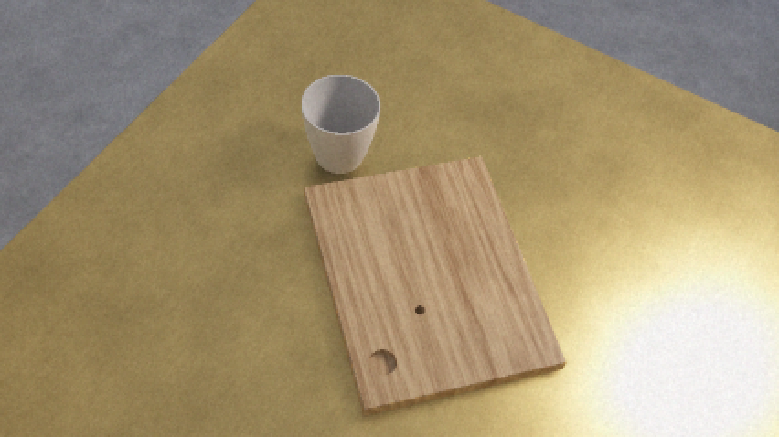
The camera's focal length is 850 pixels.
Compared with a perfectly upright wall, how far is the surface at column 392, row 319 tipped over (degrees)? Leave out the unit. 90
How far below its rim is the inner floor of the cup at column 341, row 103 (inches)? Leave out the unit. 2.1
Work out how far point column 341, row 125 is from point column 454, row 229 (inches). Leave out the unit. 5.0
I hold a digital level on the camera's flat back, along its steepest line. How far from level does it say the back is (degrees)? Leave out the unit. 35
